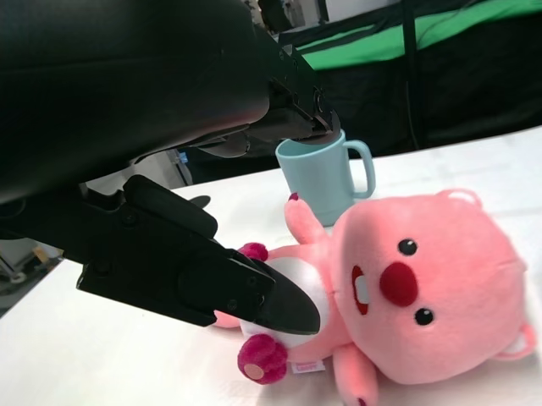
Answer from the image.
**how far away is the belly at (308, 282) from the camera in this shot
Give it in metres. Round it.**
0.21 metres.

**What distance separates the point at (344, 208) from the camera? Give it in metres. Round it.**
0.38 metres.

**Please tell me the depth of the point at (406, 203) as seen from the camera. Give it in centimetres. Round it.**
21 centimetres.

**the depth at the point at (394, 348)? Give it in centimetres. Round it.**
18 centimetres.

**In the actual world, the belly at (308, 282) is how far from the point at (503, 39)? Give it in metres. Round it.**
0.73 metres.

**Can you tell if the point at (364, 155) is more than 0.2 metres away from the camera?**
Yes.

